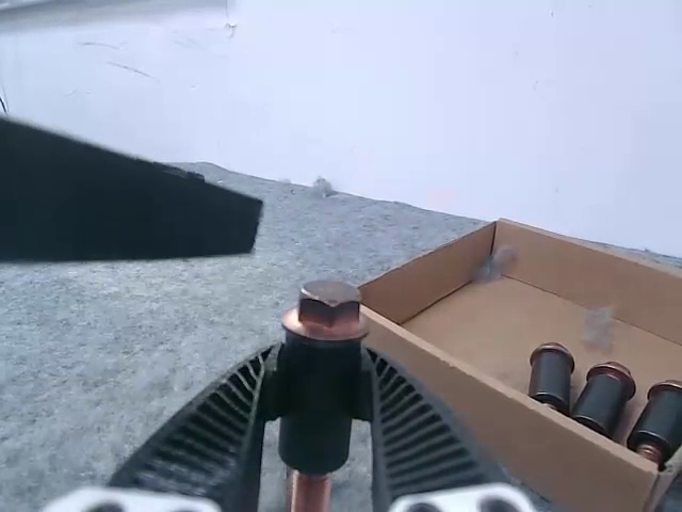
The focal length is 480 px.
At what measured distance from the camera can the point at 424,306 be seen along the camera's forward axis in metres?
0.312

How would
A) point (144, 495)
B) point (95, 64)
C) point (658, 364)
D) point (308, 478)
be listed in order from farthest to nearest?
point (95, 64) → point (658, 364) → point (308, 478) → point (144, 495)

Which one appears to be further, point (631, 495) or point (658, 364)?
point (658, 364)

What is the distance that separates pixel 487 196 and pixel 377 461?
397 mm

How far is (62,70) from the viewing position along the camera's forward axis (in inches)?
31.39

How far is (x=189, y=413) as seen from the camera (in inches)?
3.64

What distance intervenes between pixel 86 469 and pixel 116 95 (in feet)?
2.202

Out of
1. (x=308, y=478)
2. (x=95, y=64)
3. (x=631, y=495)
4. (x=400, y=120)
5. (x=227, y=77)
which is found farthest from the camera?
(x=95, y=64)

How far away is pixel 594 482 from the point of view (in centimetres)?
17.3

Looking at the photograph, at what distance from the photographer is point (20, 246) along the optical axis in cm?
6.6

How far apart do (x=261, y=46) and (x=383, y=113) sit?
0.564 ft

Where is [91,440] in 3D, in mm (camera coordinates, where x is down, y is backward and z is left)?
(85, -223, 121)

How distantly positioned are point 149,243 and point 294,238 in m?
0.350

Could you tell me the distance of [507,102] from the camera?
41.2 cm

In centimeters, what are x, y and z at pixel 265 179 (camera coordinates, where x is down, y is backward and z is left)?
(-9.8, -61.0, 10.9)

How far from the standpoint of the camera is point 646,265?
0.272 meters

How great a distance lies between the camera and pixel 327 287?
120 millimetres

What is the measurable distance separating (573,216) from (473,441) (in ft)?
1.226

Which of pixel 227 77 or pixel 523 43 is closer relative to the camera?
pixel 523 43

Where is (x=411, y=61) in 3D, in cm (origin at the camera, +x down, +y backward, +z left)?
(-18.1, -44.8, -5.6)

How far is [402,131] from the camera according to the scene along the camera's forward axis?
1.571 ft

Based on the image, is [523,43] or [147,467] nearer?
[147,467]

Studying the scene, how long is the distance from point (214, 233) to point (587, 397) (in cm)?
18.7
